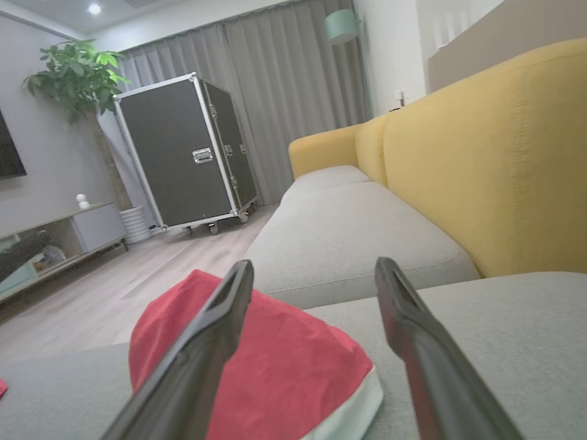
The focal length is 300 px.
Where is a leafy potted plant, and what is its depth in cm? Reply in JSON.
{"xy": [81, 77], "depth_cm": 257.8}
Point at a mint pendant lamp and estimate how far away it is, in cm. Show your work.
Position in the image: (341, 25)
Edge pixels: (325, 30), (356, 24)
Span in pixels = √((356 − 325)² + (30 − 24)²) = 32 px
Real span ≈ 28.7 cm
Distance = focal length × real span ÷ span in pixels = 300 × 28.7 ÷ 32 = 269.1 cm
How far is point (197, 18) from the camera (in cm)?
314.1
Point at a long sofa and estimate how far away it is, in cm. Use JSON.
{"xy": [347, 238], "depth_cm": 73.2}
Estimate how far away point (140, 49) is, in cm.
330.1
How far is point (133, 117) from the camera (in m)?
2.421
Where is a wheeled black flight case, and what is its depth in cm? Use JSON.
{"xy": [181, 153], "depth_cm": 250.0}
